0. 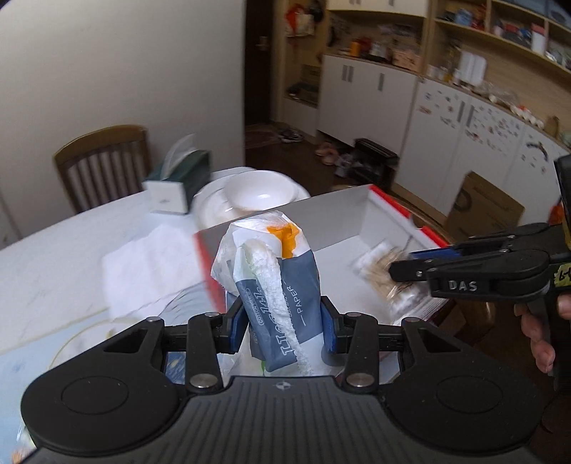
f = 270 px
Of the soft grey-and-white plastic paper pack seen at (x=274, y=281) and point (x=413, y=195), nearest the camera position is the soft grey-and-white plastic paper pack seen at (x=274, y=281).
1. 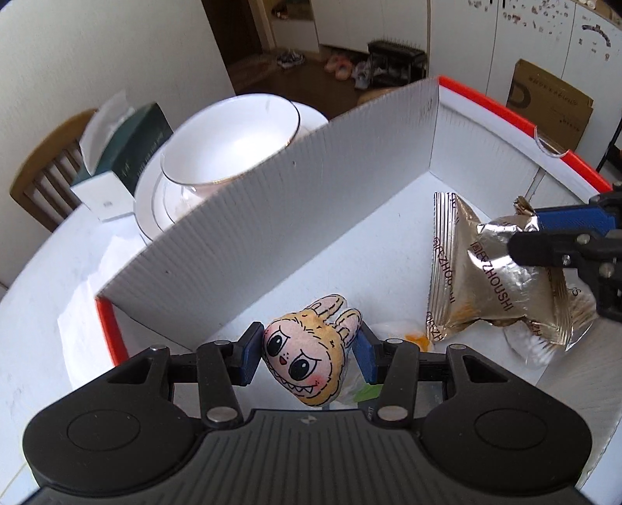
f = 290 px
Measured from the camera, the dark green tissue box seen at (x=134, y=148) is 28.7 cm away.
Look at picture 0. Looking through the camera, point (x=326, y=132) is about 245.0 cm away.
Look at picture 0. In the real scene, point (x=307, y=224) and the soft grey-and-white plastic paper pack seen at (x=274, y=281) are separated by 26.9 cm, point to point.
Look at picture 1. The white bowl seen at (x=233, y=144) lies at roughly 23.7 cm from the camera.
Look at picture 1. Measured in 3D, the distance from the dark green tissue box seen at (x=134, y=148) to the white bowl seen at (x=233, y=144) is 15.5 cm.
